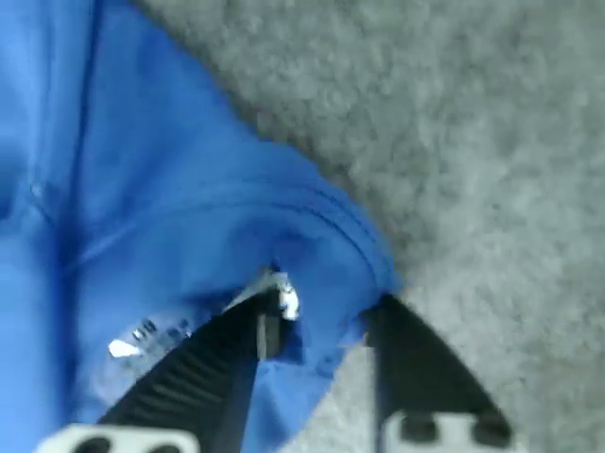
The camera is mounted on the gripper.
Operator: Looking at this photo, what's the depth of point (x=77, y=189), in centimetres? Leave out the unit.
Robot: 8.7
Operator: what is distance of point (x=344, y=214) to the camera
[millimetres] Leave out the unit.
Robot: 102
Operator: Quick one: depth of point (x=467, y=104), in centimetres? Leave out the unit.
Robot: 10.4
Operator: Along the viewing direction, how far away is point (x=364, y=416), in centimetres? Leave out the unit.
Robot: 14.4
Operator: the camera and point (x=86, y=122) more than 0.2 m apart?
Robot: No
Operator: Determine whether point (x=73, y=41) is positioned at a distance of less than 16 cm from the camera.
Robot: Yes
